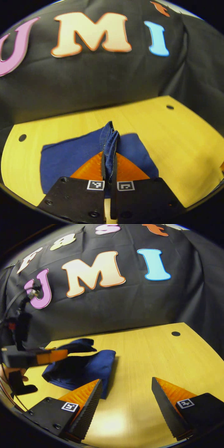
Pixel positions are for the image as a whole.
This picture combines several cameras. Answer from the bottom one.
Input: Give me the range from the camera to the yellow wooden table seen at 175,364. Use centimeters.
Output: 32.8cm.
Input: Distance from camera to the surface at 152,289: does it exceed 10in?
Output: Yes.
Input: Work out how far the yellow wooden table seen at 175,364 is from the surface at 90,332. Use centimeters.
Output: 60.1cm.
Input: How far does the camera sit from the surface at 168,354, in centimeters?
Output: 38.8cm.
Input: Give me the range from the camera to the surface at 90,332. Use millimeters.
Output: 730mm.
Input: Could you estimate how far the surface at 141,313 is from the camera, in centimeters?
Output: 60.0cm.
